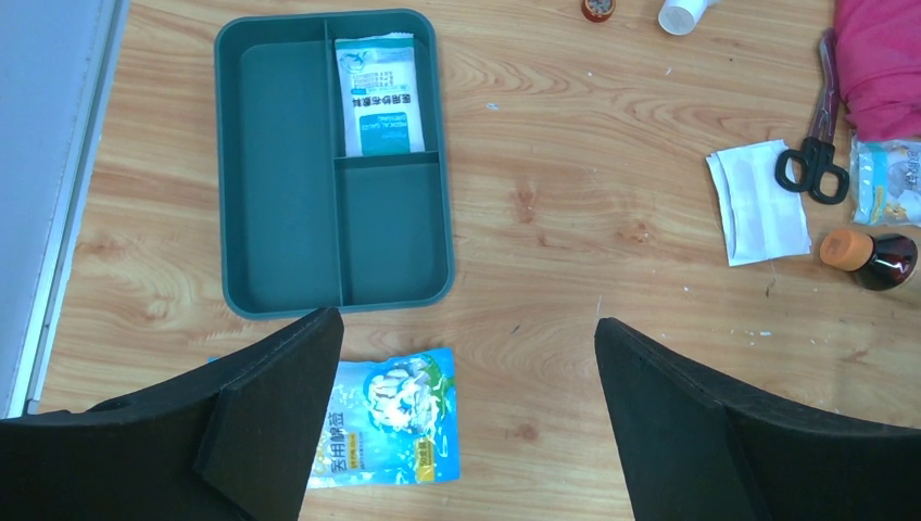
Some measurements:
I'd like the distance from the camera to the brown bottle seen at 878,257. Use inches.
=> 12.9 inches, roughly.
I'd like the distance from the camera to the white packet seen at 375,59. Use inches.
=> 14.0 inches, roughly.
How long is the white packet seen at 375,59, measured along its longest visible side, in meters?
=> Looks like 0.093 meters.
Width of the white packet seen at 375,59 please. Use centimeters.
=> Probably around 5.7 centimeters.
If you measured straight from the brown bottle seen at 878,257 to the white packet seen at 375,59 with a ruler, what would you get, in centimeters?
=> About 39.4 centimeters apart.
